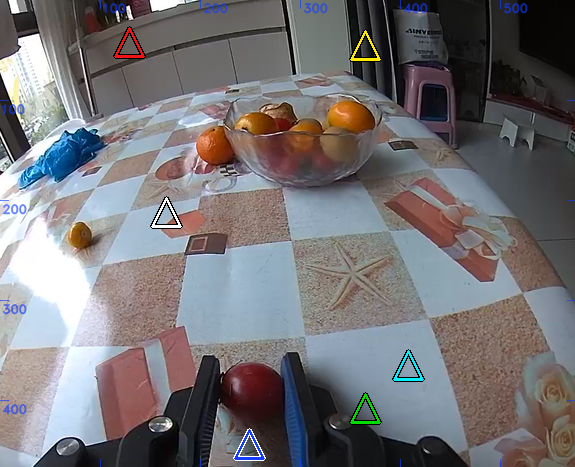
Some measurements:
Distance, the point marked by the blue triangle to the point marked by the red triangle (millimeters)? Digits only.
1730

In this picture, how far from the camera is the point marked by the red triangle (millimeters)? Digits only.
1214

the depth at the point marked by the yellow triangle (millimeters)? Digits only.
1281

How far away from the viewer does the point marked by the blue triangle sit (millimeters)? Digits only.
97

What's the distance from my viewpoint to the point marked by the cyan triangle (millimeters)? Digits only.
119

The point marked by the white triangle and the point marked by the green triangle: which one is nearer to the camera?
point marked by the green triangle

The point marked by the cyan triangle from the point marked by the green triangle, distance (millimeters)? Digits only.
28

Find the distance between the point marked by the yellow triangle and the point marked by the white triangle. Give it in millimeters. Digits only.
1476

